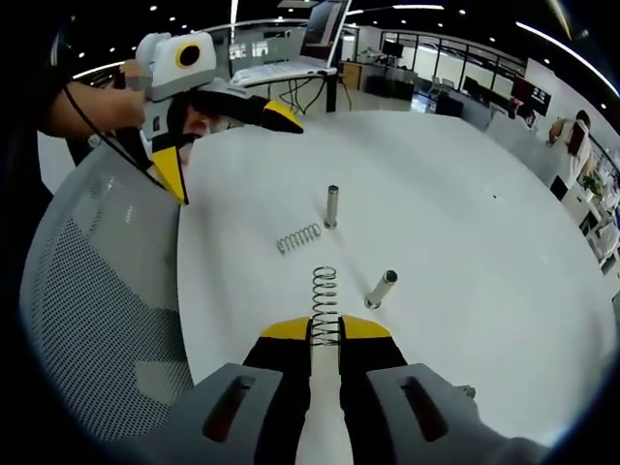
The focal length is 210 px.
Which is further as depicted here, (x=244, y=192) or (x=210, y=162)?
(x=210, y=162)

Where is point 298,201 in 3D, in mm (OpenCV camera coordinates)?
(-27, -41, 289)

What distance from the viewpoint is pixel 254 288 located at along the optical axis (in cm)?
19.9

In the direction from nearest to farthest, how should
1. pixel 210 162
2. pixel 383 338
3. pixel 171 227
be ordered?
pixel 383 338 < pixel 171 227 < pixel 210 162

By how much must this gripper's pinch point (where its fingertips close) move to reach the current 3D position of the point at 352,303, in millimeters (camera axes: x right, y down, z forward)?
(30, 11, 67)

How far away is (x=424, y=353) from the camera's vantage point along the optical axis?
15.4 cm

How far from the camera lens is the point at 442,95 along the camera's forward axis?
3.16 m

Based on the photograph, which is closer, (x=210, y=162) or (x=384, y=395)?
(x=384, y=395)

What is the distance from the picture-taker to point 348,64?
3491 millimetres

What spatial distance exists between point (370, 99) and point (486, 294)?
4473 millimetres

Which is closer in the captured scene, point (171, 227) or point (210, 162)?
point (171, 227)

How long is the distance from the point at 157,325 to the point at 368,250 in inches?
10.35

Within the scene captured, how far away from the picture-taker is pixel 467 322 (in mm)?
169

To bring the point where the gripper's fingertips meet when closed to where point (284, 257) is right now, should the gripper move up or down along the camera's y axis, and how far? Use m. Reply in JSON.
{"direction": "up", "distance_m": 0.031}

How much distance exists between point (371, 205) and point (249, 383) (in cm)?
27.0

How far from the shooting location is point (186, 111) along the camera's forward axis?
172 mm

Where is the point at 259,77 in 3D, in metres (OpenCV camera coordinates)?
(-0.136, -0.350, 0.365)

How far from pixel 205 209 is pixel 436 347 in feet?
1.13

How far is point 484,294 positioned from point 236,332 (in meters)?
0.29

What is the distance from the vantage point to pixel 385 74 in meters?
3.49

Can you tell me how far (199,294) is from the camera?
0.19 m

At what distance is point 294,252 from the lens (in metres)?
0.23

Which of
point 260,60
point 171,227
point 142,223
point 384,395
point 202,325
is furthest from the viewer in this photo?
point 260,60

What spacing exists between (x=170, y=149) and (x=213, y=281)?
0.471 feet

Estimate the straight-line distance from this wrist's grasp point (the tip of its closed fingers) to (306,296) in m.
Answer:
0.07

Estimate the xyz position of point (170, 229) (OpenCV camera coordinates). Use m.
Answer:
(-0.217, -0.001, 0.245)

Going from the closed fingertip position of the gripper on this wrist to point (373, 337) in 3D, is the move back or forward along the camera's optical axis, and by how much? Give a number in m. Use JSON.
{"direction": "back", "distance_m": 0.045}
